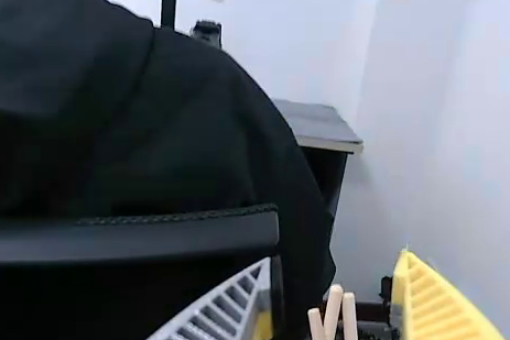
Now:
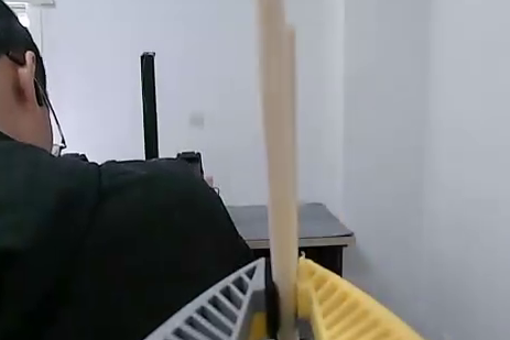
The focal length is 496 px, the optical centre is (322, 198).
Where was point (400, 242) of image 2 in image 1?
[407, 159]
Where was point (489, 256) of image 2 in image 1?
[496, 186]
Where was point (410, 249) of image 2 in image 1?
[416, 167]
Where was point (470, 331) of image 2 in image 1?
[459, 255]
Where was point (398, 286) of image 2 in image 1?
[395, 202]
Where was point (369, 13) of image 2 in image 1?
out of view
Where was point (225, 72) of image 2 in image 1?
out of view
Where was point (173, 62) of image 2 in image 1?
out of view
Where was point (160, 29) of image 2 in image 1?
out of view
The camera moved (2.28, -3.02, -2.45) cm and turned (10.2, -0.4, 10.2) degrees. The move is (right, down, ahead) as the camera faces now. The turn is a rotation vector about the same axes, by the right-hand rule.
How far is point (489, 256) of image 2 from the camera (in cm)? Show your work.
Same point in image 1: (496, 186)
Lens distortion: small
Without the rotation = (496, 186) rotated by (-10.2, 0.4, -10.2) degrees = (504, 243)
Parallax in x = 504 - 489 = 15 px
Pixels from centre = 504 - 322 = 182 px
Depth = (focal length * move right - pixels from centre * move ahead) / parallax = (496 * 2.28 - 182 * (-2.45)) / 15 = (1130.88 - (-445.9)) / 15 = 1576.78 / 15 = 105.1 cm
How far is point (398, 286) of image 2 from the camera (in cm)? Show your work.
Same point in image 1: (395, 202)
Lens distortion: small
Without the rotation = (395, 202) rotated by (-10.2, 0.4, -10.2) degrees = (407, 277)
Parallax in x = 407 - 398 = 9 px, too small to triangulate
Depth by eye ~ 144.8 cm
